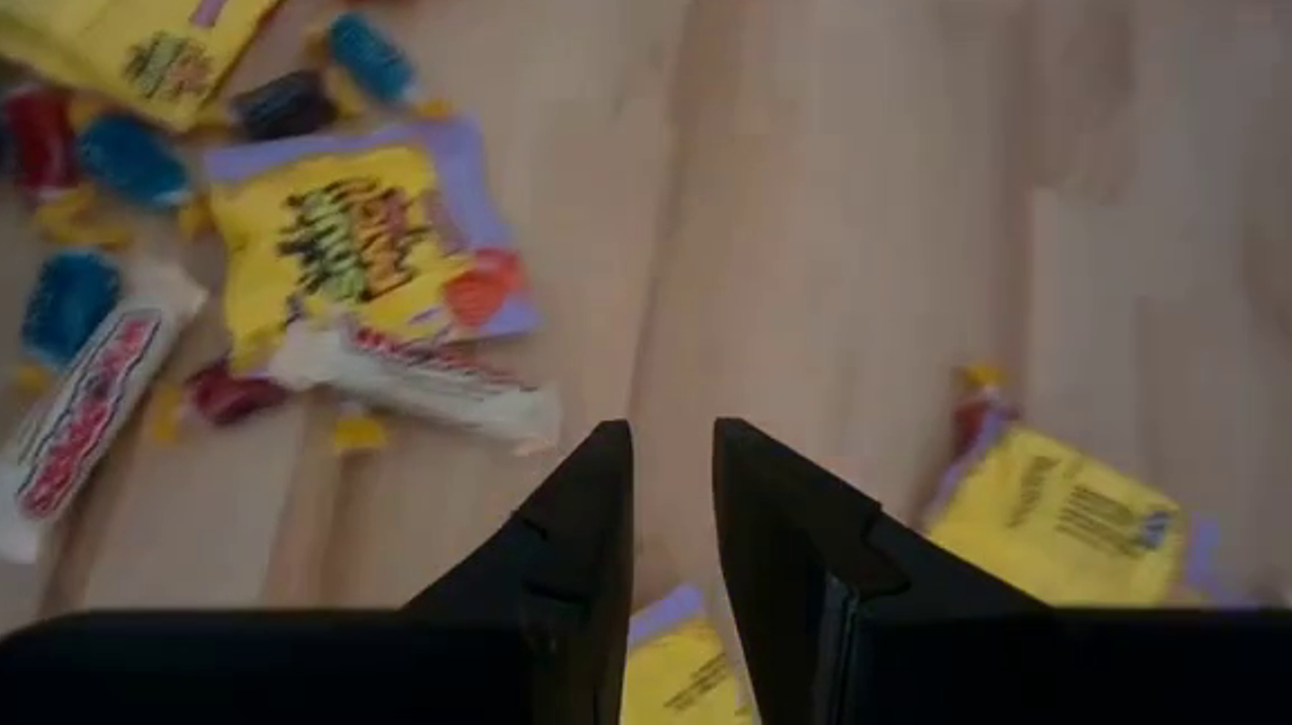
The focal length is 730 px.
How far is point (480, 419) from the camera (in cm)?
20.1
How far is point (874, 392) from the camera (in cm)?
24.0
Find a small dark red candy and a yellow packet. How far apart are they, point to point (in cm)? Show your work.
Small dark red candy: pixel (229, 397), depth ≈ 19.5 cm
Yellow packet: pixel (1066, 526), depth ≈ 21.4 cm
Difference in the image plane ≈ 24.3 cm
Depth difference = 21.4 - 19.5 = 1.9 cm
Distance = sqrt(difference in the image plane^2 + depth difference^2) = sqrt(24.3^2 + 1.9^2) = 24.4 cm
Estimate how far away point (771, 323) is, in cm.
24.0
